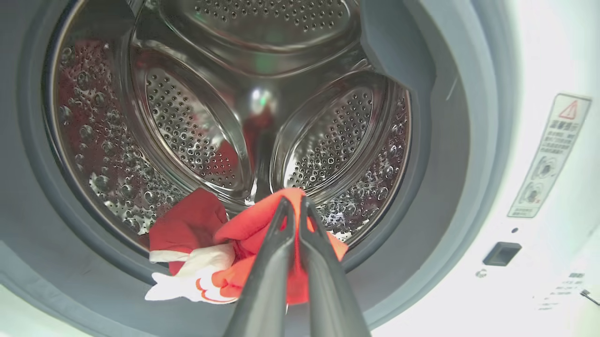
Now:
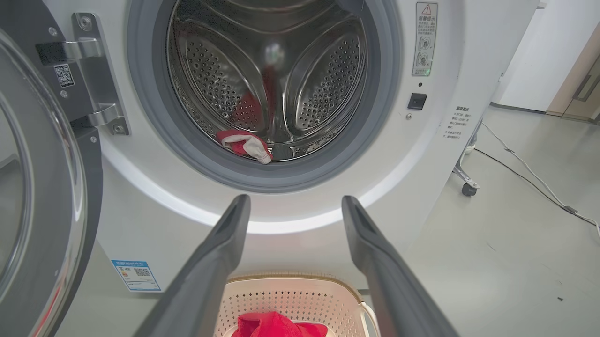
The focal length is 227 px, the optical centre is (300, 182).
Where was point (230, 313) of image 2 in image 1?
out of view
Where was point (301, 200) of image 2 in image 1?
out of view
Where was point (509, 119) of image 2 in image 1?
hidden
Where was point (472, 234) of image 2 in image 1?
hidden
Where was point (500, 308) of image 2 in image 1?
out of view
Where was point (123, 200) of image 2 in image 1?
out of view
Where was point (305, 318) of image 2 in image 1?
out of view
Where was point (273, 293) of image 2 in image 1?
out of view
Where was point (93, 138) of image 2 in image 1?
out of view
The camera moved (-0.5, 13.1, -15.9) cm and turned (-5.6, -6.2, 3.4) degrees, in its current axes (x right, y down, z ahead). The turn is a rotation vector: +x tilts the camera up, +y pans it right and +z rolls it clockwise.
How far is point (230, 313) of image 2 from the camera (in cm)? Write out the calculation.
In image 1: out of view, so can't triangulate
Depth by eye ≈ 41.6 cm
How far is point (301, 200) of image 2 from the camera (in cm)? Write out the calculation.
In image 1: out of view, so can't triangulate
Depth by eye ≈ 36.8 cm
